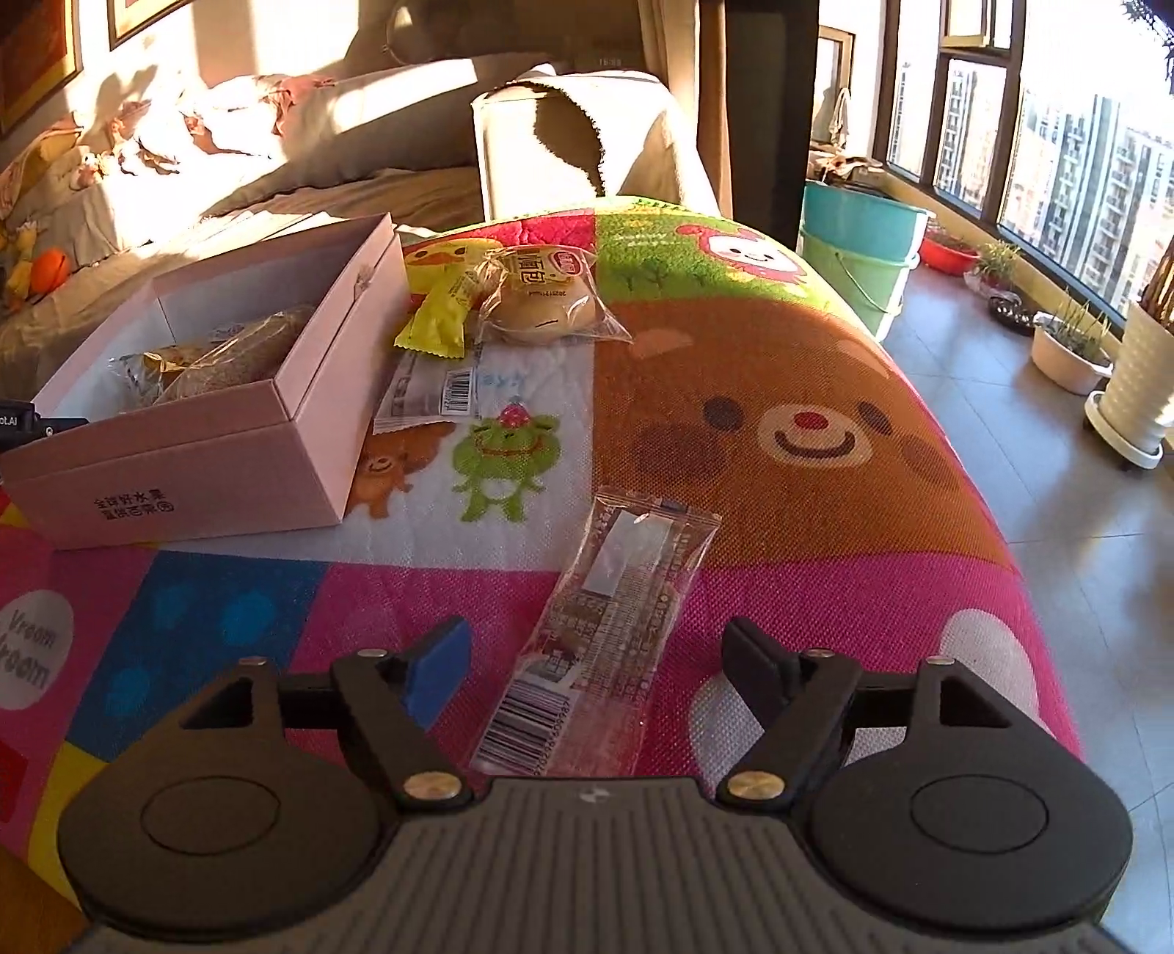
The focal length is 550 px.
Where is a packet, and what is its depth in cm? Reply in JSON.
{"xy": [572, 710], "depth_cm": 14.6}
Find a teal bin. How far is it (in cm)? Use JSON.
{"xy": [862, 223], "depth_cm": 105.0}
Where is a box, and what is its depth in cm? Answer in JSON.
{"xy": [266, 455], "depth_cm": 16.4}
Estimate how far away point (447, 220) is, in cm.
73.1
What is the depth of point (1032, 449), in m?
1.076
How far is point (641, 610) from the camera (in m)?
0.169
